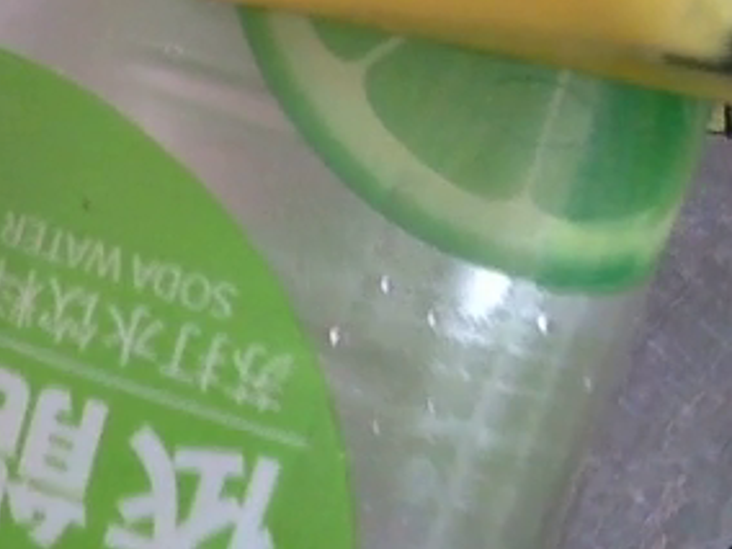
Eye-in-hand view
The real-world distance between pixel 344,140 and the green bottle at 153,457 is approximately 2.5 cm.
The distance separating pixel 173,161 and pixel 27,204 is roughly 1.1 cm.
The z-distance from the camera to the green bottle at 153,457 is 7.0 cm.
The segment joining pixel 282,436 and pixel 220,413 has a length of 0.4 cm.
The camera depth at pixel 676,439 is 45.5 cm.
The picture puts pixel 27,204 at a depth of 6.8 cm.
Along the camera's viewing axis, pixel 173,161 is 6.8 cm out.
